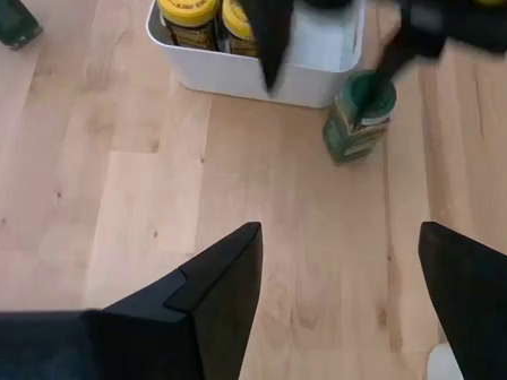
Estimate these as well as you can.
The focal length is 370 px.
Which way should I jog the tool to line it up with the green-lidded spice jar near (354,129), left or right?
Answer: Right
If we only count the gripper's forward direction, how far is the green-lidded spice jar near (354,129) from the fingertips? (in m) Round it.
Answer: Approximately 0.21 meters
